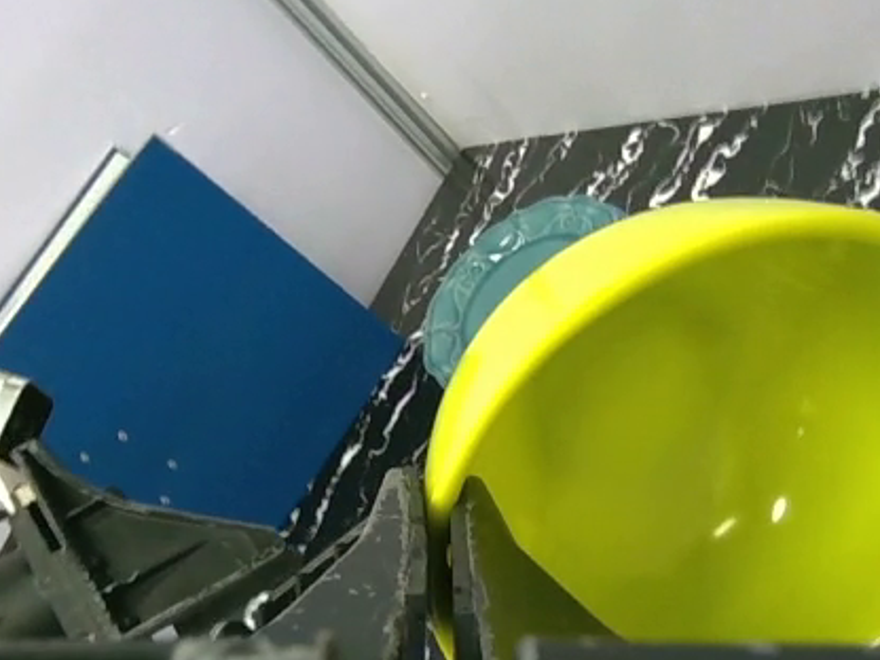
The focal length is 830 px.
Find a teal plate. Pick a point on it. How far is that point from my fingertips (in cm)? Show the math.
Where the fingertips would meet: at (442, 489), depth ≈ 14.9 cm
Teal plate: at (536, 233), depth ≈ 74.8 cm
Ahead = object depth - fingertip depth = 74.8 - 14.9 = 59.9 cm
Right of the fingertips ≈ 7.7 cm
Down from the fingertips ≈ -15.3 cm
Straight-line distance = √(ahead² + right² + down²) = √(59.9² + 7.7² + (-15.3)²) = 62.3 cm
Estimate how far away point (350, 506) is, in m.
0.77
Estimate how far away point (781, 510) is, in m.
0.18
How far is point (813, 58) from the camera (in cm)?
63.5
